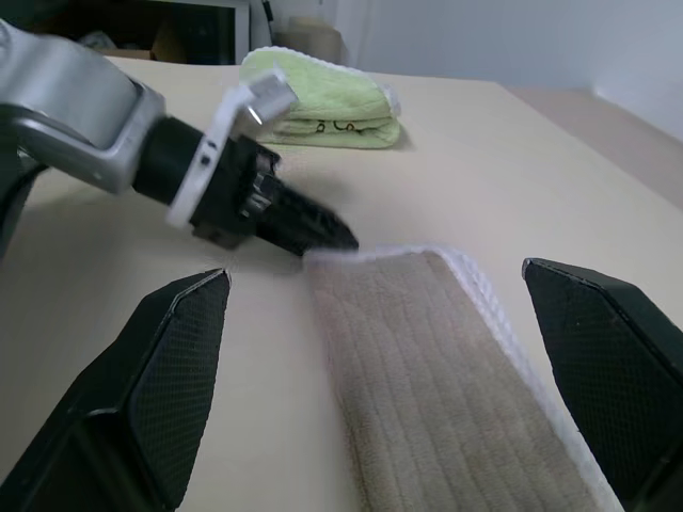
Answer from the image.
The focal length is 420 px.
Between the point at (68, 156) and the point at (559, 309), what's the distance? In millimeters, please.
215mm
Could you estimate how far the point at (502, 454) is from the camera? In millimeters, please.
177mm
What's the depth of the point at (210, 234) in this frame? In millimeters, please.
246mm
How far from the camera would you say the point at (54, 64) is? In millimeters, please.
189mm
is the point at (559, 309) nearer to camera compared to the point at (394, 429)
yes
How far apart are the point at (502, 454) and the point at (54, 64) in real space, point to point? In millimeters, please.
262mm
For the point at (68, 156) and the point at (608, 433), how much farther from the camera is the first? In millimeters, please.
128mm
